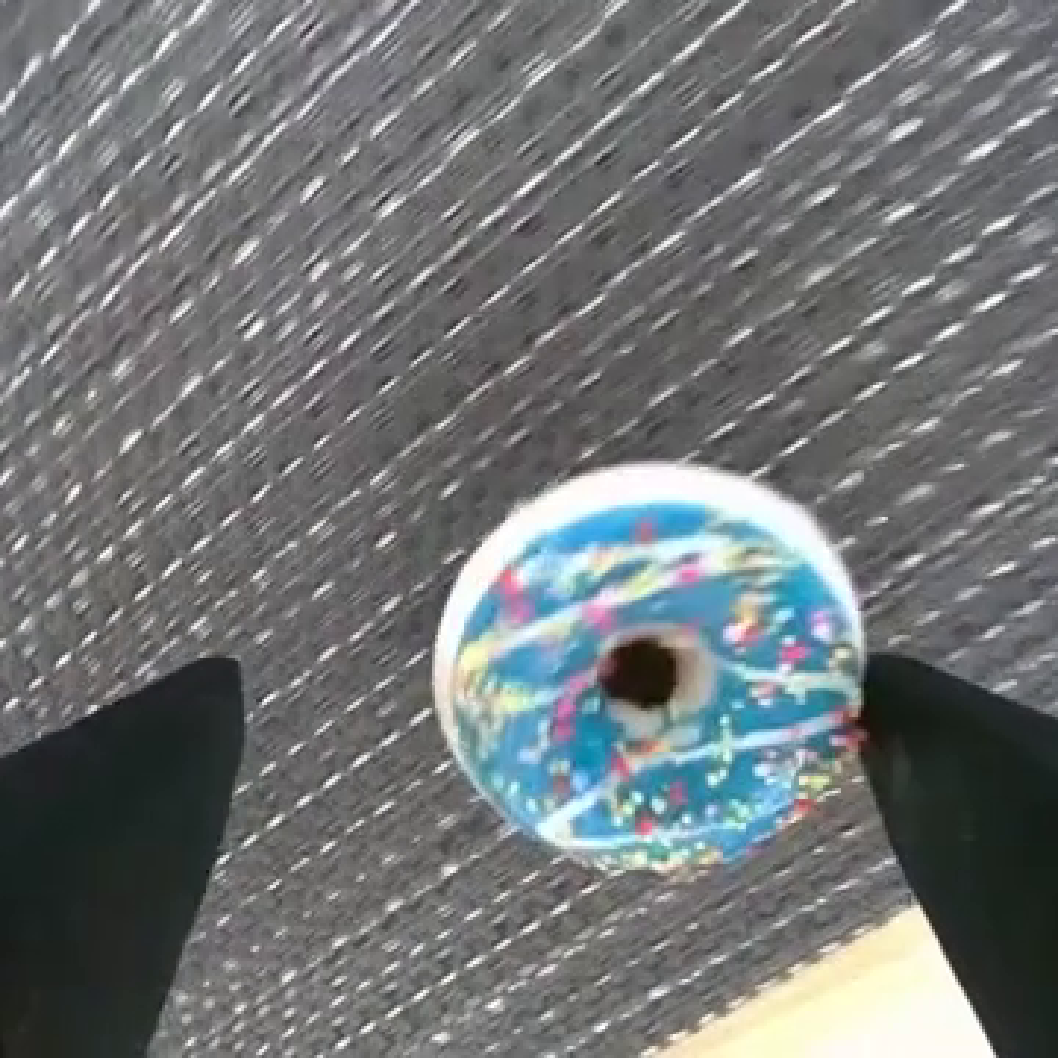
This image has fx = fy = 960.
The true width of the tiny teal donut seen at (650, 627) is 4.6 cm.
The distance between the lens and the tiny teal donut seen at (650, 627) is 10.1 cm.
